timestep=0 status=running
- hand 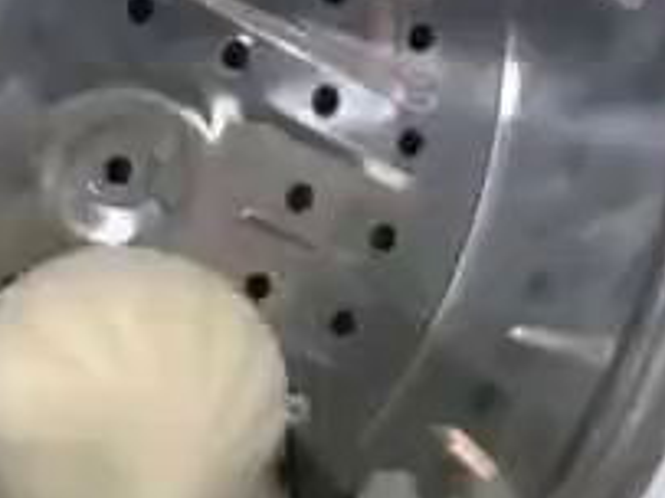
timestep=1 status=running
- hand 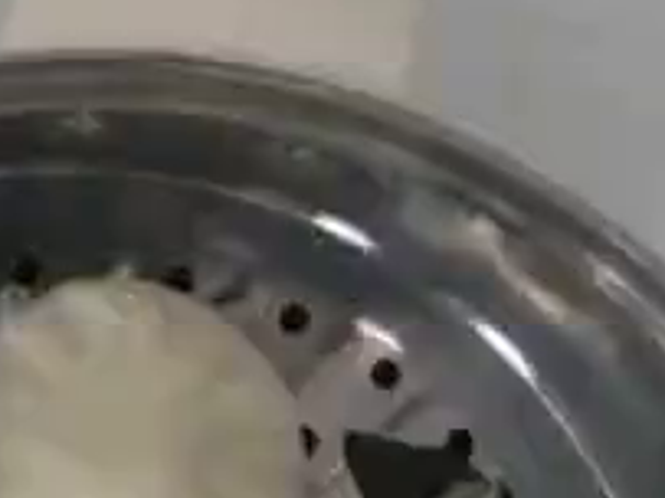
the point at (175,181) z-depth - 231 millimetres
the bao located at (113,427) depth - 188 millimetres
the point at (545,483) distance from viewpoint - 245 millimetres
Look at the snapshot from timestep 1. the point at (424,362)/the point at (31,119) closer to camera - The point at (31,119)
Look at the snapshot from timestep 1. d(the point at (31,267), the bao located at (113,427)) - 61 millimetres
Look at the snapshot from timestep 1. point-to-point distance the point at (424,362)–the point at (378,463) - 69 millimetres
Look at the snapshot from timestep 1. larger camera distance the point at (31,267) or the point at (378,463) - The point at (31,267)
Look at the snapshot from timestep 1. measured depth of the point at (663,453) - 214 millimetres
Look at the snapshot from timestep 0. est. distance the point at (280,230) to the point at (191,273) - 39 millimetres
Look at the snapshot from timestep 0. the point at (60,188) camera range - 227 millimetres
